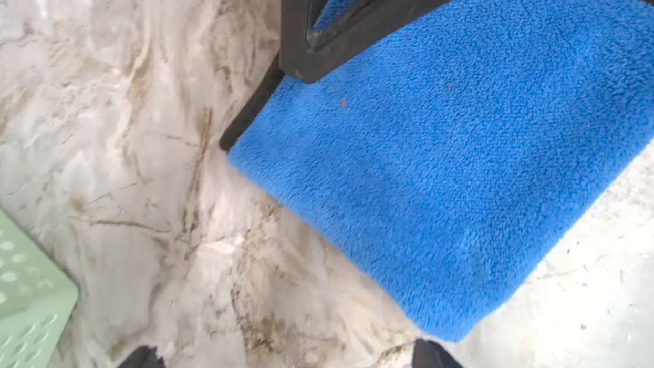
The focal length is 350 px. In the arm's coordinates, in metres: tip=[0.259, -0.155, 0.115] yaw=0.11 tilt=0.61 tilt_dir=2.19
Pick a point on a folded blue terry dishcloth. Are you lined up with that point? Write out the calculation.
Folded blue terry dishcloth: pixel (472, 139)
Going straight down, the gripper lands at: (350, 268)
Error right in the picture: about 0.058 m
Error up in the picture: about 0.061 m
Picture right, in the arm's axes = (cos(yaw), sin(yaw)) = (cos(0.11), sin(0.11)) = (0.994, 0.110)
Picture up, in the arm's axes = (-sin(yaw), cos(yaw)) = (-0.110, 0.994)
Move = error right * picture right + error up * picture up = 0.058 * (0.994, 0.110) + 0.061 * (-0.110, 0.994) = (0.051, 0.067) m
Target = tip + move = (0.259, -0.155) + (0.051, 0.067) = (0.310, -0.088) m
Distance to move = sqrt(0.051^2 + 0.067^2) = 0.084 m
Lined up (within 0.02 m)? 0.084 >= 0.02, so no
